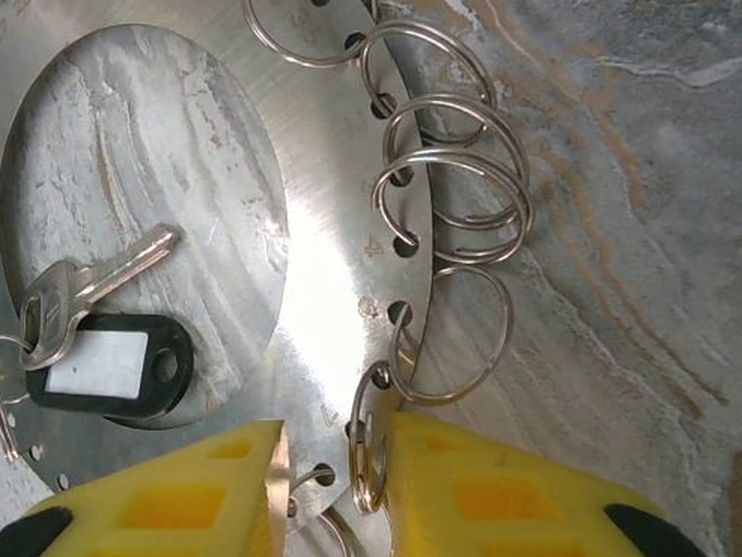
The approach-axis offset between the TCP and the black tag at (127, 371) is 3 centimetres.
The approach-axis offset between the TCP and the silver key is 5 centimetres.
Relative to my fingers, the silver key is on my left.
With respect to the fingers, the black tag at (127, 371) is located on the left.
